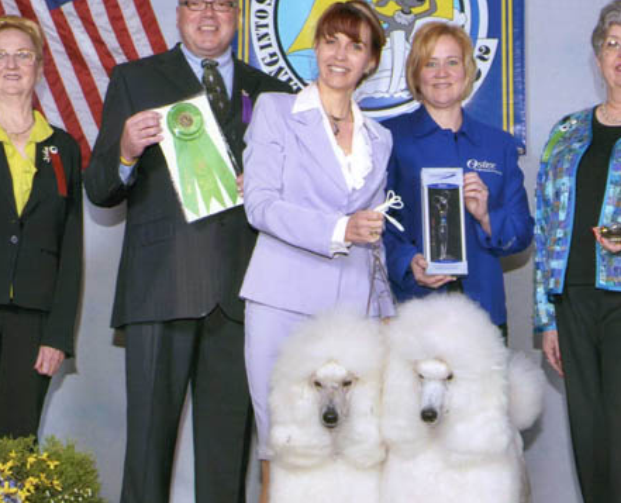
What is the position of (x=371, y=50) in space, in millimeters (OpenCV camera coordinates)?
(160, -530, 2716)

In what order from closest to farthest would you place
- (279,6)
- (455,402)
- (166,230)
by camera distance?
1. (455,402)
2. (166,230)
3. (279,6)

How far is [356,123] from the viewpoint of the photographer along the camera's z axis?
280 cm

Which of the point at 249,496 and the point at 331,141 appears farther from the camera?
the point at 249,496

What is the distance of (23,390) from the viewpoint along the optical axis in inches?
130

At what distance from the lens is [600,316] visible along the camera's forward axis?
295 centimetres

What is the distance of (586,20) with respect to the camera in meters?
4.22

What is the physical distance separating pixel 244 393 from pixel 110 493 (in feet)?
4.04

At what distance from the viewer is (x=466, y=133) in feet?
9.93

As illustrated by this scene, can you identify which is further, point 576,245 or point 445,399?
point 576,245

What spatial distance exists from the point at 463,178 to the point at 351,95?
1.25 feet

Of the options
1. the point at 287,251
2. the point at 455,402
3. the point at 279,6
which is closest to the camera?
the point at 455,402

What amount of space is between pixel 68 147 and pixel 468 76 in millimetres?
1409

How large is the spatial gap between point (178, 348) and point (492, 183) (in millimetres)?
1083

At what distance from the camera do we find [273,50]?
13.7 feet

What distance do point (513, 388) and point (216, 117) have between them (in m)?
1.25

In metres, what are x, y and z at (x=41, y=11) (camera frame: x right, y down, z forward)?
(-1.07, -0.95, 4.11)

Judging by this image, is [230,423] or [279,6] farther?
[279,6]

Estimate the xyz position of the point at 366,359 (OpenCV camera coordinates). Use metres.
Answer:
(0.13, 0.25, 2.33)

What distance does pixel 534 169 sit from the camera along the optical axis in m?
4.21

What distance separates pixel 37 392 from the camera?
3.35m

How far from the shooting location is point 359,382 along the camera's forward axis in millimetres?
2333

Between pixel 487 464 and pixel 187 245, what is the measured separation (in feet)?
4.01
